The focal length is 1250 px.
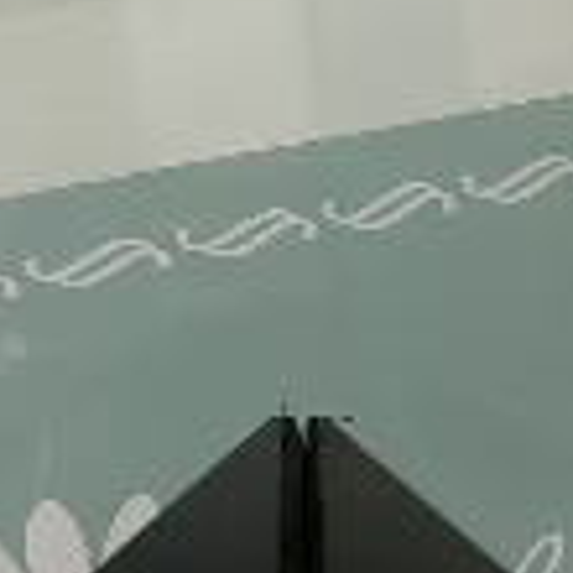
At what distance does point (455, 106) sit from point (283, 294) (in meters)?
0.060

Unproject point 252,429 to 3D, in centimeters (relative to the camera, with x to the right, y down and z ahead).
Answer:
(-0.8, 3.4, 29.8)

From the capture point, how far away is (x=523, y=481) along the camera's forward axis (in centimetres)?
31.4

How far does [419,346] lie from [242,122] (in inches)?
2.73

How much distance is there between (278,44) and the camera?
28.4 cm

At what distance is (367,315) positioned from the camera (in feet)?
0.982

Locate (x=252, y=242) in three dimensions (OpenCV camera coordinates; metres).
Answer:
(-0.008, -0.010, 0.291)

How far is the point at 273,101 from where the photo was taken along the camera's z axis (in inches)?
11.28

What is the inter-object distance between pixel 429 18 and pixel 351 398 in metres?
0.092

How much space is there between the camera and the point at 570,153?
0.302 m

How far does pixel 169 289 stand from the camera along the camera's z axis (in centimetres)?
28.9

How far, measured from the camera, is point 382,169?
0.965 ft

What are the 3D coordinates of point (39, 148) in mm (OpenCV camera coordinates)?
(-55, -31, 278)

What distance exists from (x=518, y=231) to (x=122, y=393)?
0.102 m

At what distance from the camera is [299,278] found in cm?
29.5

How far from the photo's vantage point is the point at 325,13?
285 millimetres
